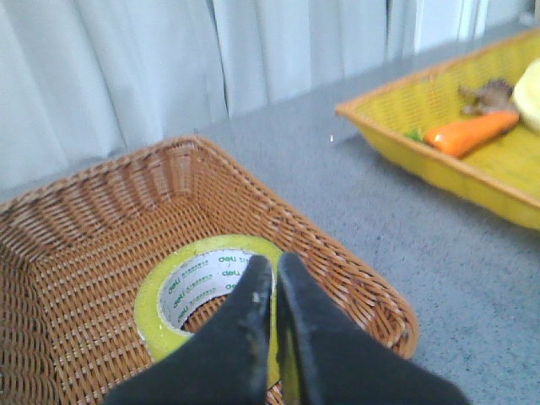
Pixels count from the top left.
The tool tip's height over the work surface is 18 centimeters.
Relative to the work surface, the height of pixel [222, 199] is 4 centimeters.
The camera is 27 centimeters above the work surface.
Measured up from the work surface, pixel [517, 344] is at 0 centimeters.
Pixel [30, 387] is 3 centimeters above the work surface.
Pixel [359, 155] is 0 centimeters above the work surface.
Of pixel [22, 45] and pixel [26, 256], pixel [26, 256] is lower.
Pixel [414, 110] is 4 centimeters above the work surface.
